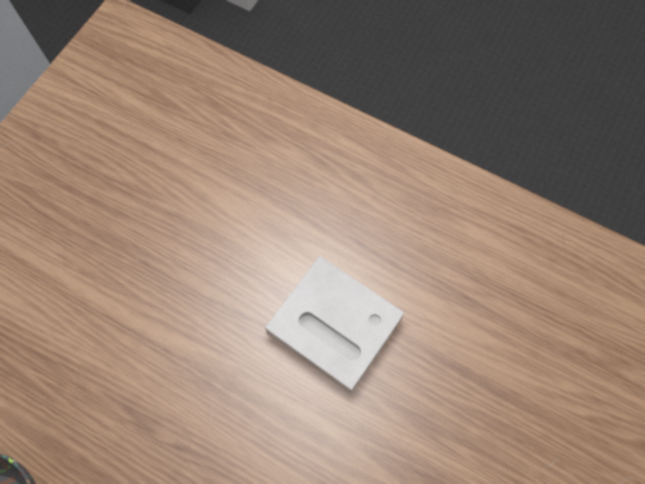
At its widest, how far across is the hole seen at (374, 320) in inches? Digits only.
0.3
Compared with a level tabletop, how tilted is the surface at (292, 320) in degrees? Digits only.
0
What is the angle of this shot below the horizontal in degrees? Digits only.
69
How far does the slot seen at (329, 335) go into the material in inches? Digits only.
0.4
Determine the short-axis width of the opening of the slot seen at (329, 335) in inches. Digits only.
0.4
